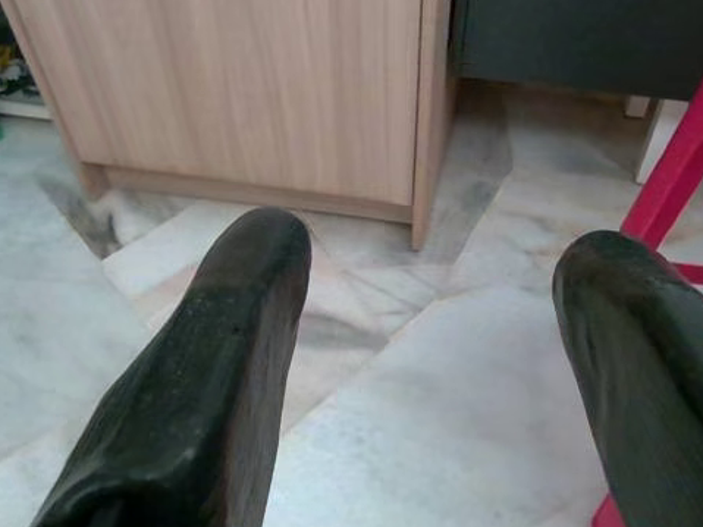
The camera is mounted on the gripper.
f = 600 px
(1) Depth check: which is nearer the camera, point (91,168) or point (272,75)?
Solution: point (272,75)
(2) Estimate how far from the lens point (335,435) is. I need it in centimetres. Just the number.
Solution: 72.6
(3) Check whether the distance from the camera to point (31,336) exceeds 120 centimetres. Return a boolean.
Solution: False
(4) Depth estimate for point (115,103), please. I need it in centimetres. Just the number.
Solution: 88.5
(5) how far between point (91,168) and point (13,521)
I need it in centimetres. Just the number.
Solution: 55.4
(6) Camera distance of point (13,521)? I need it in centimetres. Just the number.
Solution: 67.3
(7) What's the depth to point (621,166)? I need it in centimetres. Just the number.
Solution: 109.6
